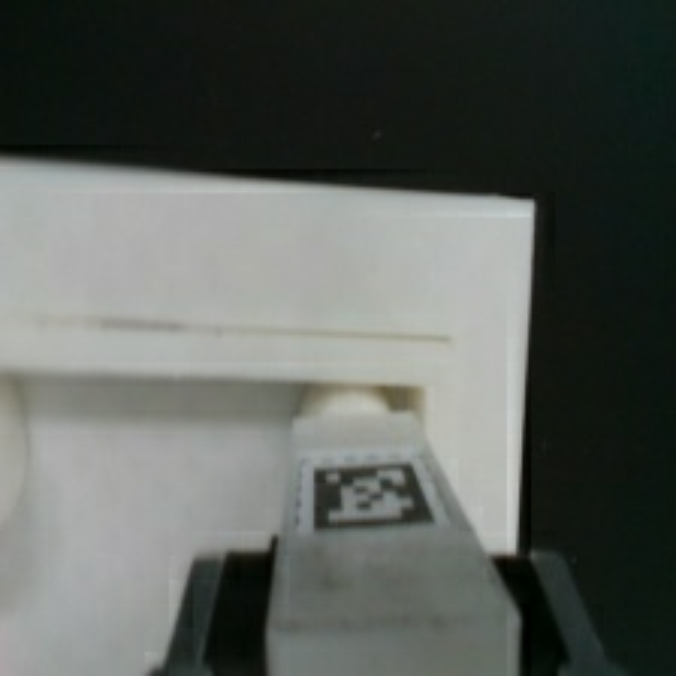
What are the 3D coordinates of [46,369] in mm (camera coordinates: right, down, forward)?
(-74, 5, 120)

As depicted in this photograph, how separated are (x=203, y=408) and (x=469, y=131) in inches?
3.74

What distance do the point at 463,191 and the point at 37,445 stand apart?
13.8cm

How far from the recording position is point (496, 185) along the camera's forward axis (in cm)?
14.8

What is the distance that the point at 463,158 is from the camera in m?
0.147

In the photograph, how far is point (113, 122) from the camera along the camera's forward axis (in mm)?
140

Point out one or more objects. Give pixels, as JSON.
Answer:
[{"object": "leg", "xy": [369, 514]}]

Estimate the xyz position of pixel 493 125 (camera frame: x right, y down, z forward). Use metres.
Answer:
(0.046, -0.036, 0.146)

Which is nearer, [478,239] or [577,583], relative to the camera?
[478,239]

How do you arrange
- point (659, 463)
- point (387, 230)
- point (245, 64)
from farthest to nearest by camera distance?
point (659, 463) > point (245, 64) > point (387, 230)

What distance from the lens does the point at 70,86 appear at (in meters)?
0.139

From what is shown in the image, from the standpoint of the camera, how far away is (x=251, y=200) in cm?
11.7

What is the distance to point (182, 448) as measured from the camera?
0.149 m

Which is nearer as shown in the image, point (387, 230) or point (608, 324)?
point (387, 230)

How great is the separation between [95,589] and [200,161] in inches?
3.31

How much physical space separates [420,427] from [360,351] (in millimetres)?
20

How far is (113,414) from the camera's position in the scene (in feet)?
0.483

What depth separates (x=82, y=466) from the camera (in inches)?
5.84
